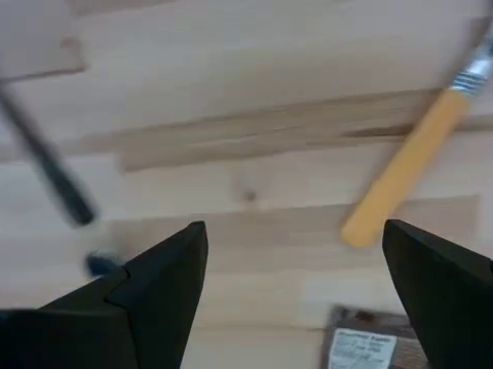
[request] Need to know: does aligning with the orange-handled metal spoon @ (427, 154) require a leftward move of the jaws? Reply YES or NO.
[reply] NO
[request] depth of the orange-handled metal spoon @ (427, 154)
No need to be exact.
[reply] It's roughly 165 millimetres from the lens.
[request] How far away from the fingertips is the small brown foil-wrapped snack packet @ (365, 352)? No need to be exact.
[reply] approx 160 millimetres
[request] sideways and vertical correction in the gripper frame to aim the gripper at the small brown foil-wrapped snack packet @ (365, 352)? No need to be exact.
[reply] It's 53 millimetres right and 131 millimetres down in the gripper's frame.
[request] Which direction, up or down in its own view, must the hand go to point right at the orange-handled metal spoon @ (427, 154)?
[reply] Move the hand up.
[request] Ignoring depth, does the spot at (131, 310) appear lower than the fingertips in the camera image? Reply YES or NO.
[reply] YES.
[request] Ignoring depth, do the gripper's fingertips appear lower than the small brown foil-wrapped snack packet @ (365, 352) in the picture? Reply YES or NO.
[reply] NO.
